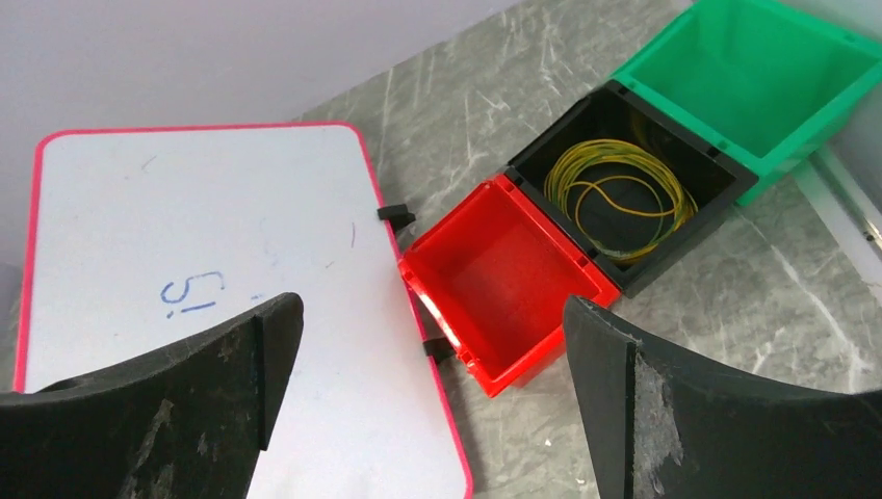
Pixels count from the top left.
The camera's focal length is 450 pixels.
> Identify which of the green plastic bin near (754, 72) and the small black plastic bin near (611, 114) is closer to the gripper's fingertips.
small black plastic bin
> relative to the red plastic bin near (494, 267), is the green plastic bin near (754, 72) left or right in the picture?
right
